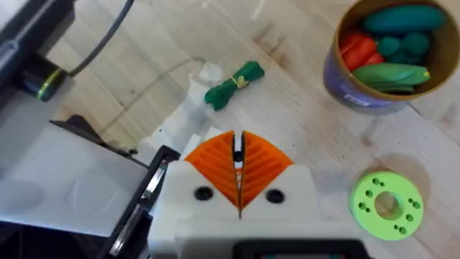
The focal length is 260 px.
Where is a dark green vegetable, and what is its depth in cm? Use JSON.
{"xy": [233, 82], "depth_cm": 39.8}
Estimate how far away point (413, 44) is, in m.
0.33
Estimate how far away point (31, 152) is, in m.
0.14
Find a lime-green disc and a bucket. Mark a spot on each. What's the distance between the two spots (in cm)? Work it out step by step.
Lime-green disc: at (389, 205), depth: about 36.7 cm
Bucket: at (338, 75), depth: about 33.4 cm
Offset in the image plane: about 19.4 cm
Depth offset = 36.7 - 33.4 = 3.3 cm
Straight-line distance = sqrt(offset in the image plane^2 + depth offset^2) = sqrt(19.4^2 + 3.3^2) = 19.7 cm
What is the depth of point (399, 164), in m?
0.38
